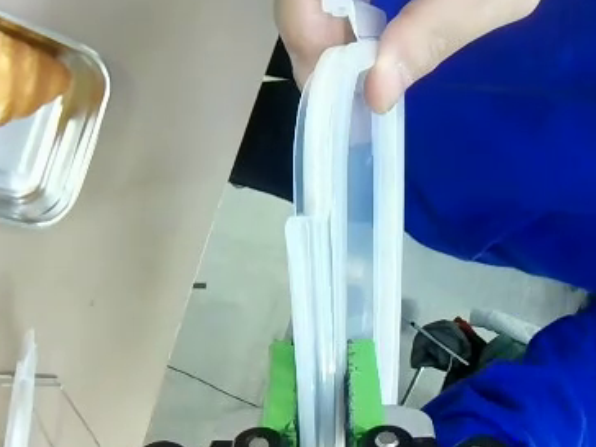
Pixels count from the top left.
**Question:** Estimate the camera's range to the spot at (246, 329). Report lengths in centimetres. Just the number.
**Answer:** 181.4

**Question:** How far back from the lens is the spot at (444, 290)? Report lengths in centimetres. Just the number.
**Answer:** 256.1

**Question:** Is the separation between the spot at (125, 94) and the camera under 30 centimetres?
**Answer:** No

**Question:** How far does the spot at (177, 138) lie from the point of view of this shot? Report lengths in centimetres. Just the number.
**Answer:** 49.3

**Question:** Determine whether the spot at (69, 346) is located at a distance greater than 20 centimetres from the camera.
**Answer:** Yes

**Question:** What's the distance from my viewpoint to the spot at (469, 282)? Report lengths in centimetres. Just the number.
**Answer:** 270.9

